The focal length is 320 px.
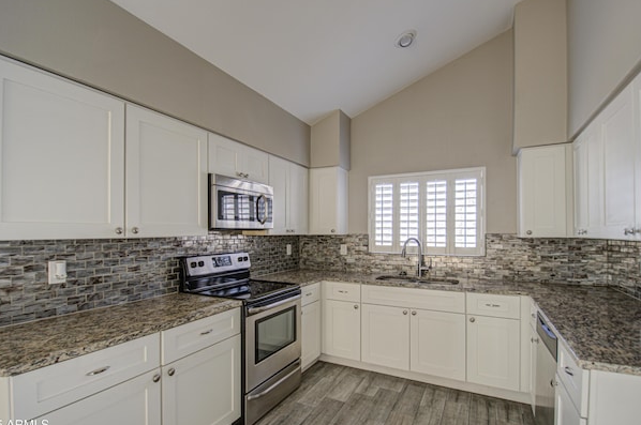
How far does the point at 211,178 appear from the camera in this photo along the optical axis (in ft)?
7.88

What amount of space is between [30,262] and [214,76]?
1685 mm

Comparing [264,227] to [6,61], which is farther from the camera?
[264,227]

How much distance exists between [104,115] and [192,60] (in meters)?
0.80

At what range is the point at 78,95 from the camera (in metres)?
1.63

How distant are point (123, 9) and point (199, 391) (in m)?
2.24

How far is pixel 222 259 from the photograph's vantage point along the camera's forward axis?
2824 millimetres

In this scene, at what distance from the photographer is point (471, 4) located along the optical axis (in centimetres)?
265

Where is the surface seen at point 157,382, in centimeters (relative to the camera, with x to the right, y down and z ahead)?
(-85, 89, 166)

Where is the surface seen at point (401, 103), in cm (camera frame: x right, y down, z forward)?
(91, -122, 366)

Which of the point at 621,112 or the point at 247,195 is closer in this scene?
the point at 621,112

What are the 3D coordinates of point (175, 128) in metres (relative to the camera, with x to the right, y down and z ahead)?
(-0.97, -0.56, 2.16)

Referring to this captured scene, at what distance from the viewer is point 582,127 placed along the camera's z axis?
2.34 metres

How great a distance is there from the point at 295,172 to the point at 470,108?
1921 mm

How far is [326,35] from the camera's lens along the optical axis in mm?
2533

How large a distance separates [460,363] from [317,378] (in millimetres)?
1275

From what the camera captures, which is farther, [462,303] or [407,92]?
[407,92]

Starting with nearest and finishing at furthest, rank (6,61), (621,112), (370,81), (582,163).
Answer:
1. (6,61)
2. (621,112)
3. (582,163)
4. (370,81)

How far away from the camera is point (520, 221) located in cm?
286

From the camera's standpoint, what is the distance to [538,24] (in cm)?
272

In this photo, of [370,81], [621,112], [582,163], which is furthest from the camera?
[370,81]

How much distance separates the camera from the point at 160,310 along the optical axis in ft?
6.31

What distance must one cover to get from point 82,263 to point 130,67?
1181 millimetres
